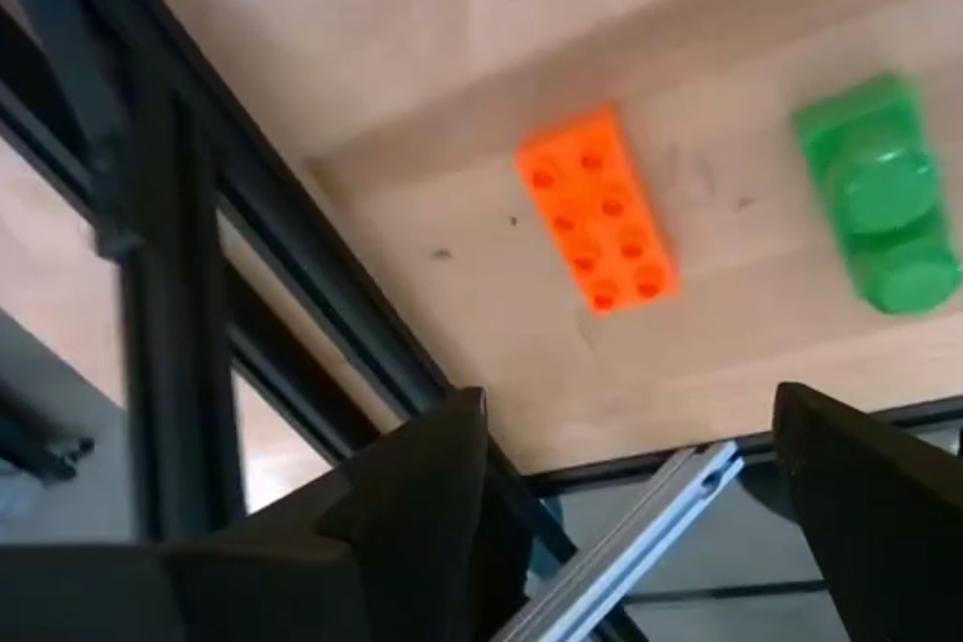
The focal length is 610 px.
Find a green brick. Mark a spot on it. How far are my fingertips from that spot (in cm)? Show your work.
Where the fingertips would meet: at (625, 414), depth ≈ 11.0 cm
Green brick: at (882, 196), depth ≈ 16.3 cm
Ahead = object depth - fingertip depth = 16.3 - 11.0 = 5.3 cm
Right of the fingertips ≈ 7.4 cm
Down from the fingertips ≈ -4.9 cm
Distance = √(ahead² + right² + down²) = √(5.3² + 7.4² + (-4.9)²) = 10.3 cm
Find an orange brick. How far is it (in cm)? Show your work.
Position in the image: (598, 211)
Edges: (561, 125), (629, 306)
Apparent span = √((629 - 561)² + (306 - 125)²) = 193 px
Real span ≈ 6.7 cm
Depth = focal length · real span / apparent span = 610 · 6.7 / 193 = 21.2 cm
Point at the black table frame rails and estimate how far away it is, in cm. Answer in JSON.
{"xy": [184, 302], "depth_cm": 17.6}
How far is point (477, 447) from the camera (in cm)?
9.9
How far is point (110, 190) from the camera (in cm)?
17.8
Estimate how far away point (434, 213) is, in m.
0.228
